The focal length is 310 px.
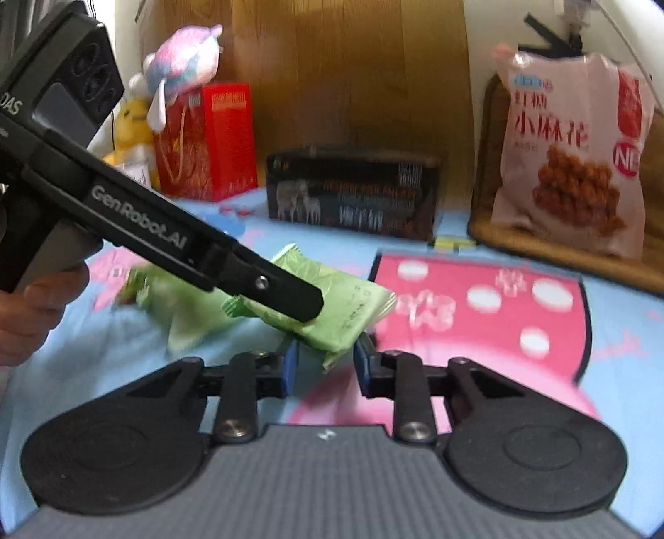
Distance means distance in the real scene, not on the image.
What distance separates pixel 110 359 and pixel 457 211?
1.433 feet

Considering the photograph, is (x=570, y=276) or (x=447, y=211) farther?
(x=447, y=211)

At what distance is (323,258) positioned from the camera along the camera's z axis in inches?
11.30

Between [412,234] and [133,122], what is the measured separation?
1.872 feet

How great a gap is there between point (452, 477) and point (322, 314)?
0.104 m

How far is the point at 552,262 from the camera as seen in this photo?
0.245 meters

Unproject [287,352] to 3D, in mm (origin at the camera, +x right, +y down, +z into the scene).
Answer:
(-13, 30, 103)

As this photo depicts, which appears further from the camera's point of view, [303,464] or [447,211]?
[447,211]

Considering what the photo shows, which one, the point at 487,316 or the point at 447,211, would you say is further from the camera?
the point at 447,211

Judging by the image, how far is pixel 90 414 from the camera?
0.160 feet

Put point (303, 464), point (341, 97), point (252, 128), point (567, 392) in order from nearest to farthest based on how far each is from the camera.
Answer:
point (303, 464) < point (567, 392) < point (341, 97) < point (252, 128)

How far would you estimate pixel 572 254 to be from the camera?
0.245m

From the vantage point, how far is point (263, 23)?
40.9 cm

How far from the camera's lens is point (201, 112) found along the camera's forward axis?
16.01 inches

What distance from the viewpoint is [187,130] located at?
44.0 cm

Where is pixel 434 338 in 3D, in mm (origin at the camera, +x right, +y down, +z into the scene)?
(70, 47, 183)

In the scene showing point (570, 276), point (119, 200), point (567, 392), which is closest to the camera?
point (119, 200)

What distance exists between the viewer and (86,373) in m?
0.161

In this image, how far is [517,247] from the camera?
0.874 ft

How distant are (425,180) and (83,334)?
340mm

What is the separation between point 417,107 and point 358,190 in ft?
0.609

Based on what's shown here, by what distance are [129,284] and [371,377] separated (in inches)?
10.21

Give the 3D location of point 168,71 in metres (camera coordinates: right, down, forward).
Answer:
(-0.259, -0.323, 0.391)
